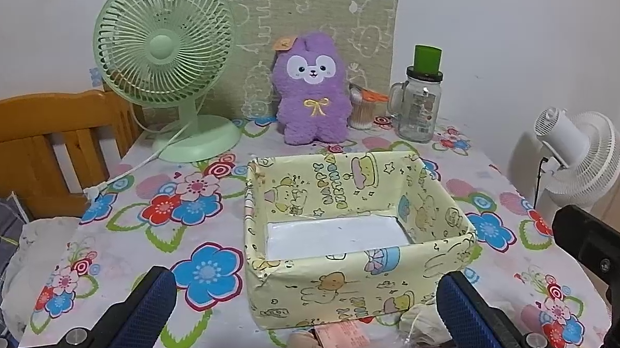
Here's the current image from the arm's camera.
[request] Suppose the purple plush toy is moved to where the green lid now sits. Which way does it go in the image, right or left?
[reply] right
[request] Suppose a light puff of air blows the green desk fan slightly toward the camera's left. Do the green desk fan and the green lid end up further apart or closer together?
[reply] further apart
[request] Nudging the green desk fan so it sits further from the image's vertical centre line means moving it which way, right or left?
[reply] left
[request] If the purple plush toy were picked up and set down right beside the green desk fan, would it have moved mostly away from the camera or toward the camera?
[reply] toward the camera
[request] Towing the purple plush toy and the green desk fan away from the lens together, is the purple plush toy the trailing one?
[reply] no
